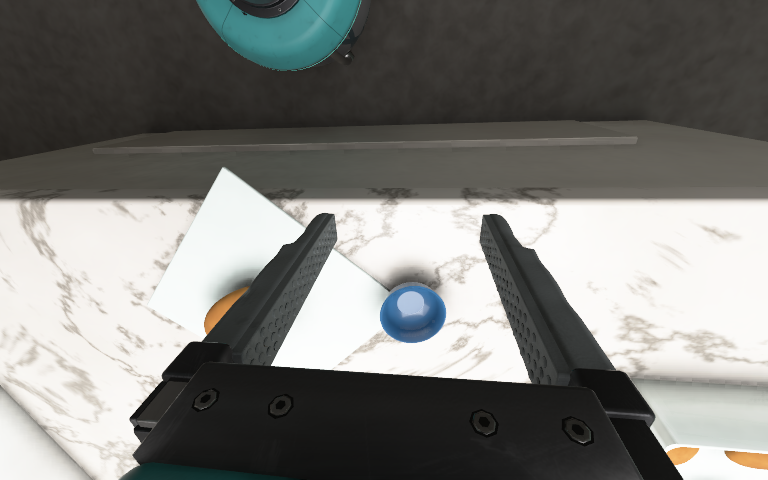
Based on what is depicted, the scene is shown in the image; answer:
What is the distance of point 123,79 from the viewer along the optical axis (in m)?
1.044

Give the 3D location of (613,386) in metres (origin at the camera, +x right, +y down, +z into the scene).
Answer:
(0.051, 0.032, 0.066)

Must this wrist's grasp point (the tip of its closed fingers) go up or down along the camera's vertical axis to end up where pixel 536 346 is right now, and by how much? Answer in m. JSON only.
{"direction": "down", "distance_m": 0.037}

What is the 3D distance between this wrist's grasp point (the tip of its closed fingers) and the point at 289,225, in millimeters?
226

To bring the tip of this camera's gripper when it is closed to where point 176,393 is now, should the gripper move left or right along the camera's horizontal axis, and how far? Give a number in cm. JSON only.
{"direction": "left", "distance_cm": 6.0}

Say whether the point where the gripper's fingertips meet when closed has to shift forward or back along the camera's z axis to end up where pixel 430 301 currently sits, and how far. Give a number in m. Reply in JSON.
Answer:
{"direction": "forward", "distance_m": 0.212}

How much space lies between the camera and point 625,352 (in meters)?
0.398

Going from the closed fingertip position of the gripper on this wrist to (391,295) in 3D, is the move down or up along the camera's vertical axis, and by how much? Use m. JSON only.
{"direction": "down", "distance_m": 0.072}

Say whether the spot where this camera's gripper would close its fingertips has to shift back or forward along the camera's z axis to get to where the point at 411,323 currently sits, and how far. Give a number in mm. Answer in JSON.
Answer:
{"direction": "forward", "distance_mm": 221}

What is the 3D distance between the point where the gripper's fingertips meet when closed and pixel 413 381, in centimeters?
11.4

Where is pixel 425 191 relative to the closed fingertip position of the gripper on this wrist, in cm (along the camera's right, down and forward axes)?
(3.6, -5.0, 18.6)

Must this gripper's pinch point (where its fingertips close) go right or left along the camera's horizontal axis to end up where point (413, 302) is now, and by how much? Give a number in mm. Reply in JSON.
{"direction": "right", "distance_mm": 25}

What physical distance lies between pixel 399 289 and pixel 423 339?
7.7 centimetres

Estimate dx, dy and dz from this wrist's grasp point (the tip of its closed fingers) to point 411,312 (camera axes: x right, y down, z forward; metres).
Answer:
(0.023, 0.102, 0.221)

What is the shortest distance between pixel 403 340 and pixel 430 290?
7.6 centimetres

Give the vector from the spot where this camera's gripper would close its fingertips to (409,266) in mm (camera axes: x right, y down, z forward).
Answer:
(19, 40, 203)

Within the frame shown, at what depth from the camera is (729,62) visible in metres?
0.846

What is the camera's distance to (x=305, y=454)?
48mm

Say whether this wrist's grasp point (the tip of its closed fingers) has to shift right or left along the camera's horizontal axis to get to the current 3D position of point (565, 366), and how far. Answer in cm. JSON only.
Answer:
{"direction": "right", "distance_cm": 3.2}

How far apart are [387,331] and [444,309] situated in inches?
2.92
